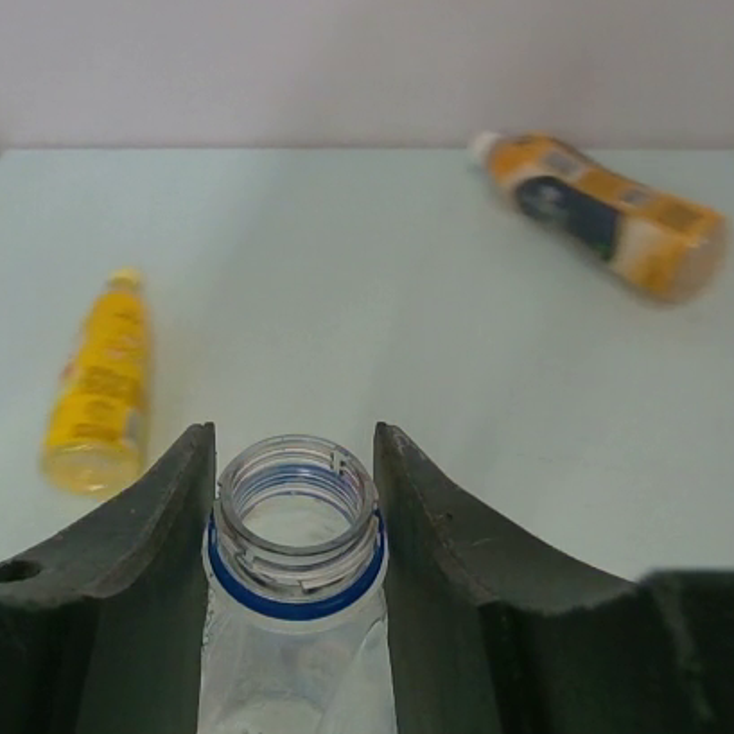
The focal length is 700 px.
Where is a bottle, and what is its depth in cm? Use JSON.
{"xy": [663, 241], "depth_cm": 45.4}
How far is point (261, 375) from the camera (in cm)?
55.8
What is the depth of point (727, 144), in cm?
56.1
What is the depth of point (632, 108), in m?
0.566
